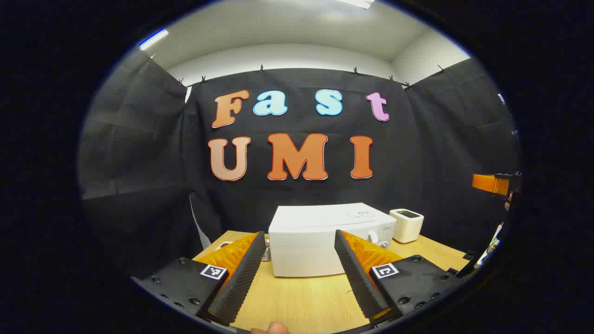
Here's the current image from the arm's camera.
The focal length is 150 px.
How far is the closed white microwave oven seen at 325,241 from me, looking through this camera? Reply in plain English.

Around 38 cm.

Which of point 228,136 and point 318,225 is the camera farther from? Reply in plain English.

Point 228,136 is farther.

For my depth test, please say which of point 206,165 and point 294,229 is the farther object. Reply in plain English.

Point 206,165 is the more distant one.

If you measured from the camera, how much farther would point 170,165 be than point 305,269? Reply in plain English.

34 cm, approximately.

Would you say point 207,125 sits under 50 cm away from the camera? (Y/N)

N.

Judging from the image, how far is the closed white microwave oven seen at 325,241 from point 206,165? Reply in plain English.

It's about 93 cm.

